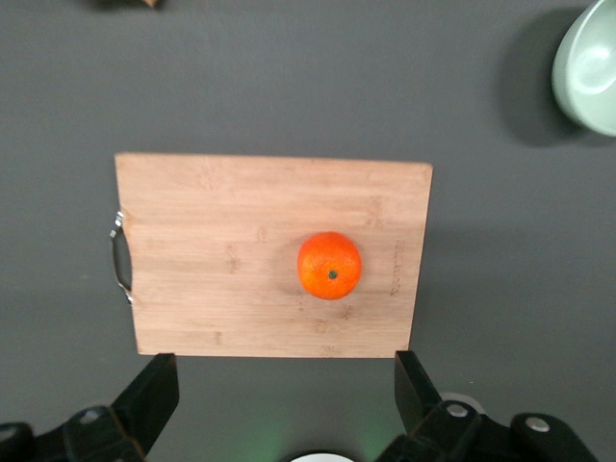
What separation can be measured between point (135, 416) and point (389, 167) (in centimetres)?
33.9

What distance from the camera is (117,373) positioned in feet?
1.53

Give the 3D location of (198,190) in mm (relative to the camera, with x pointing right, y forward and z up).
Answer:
(-119, 395, 48)

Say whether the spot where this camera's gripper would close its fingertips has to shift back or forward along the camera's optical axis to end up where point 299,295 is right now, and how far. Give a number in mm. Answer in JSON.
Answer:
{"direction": "forward", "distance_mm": 273}

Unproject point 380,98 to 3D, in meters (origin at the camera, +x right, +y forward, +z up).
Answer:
(0.073, 0.387, 0.142)

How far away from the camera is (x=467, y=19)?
369 mm

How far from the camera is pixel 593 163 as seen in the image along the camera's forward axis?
41.7 cm

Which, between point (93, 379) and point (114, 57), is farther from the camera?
point (93, 379)

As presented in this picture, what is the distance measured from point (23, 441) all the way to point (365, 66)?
1.255 ft

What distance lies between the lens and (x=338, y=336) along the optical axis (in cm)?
45.6

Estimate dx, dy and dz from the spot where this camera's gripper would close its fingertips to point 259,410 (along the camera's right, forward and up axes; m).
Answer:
(-0.058, 0.329, -0.171)

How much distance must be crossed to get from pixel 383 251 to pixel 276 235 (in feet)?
0.40

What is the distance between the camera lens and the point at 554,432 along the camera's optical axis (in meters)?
0.09

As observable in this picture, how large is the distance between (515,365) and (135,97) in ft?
1.84

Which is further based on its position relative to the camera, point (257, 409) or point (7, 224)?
point (257, 409)

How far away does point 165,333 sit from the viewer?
0.44 m

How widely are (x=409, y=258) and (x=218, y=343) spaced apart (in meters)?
0.25

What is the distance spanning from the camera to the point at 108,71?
0.37 m

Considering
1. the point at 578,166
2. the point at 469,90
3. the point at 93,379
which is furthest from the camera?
the point at 93,379

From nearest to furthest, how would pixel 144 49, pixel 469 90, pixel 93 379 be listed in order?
1. pixel 144 49
2. pixel 469 90
3. pixel 93 379

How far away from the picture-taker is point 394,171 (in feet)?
1.31

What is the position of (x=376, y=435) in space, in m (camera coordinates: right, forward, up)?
(0.091, 0.514, -0.278)

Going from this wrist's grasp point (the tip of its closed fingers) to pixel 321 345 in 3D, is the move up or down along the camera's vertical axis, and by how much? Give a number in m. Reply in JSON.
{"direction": "down", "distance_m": 0.073}

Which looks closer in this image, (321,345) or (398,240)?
(398,240)

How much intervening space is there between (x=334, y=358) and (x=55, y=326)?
1.123 feet

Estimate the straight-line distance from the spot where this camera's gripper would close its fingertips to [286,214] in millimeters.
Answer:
258

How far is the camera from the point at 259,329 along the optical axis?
0.45m
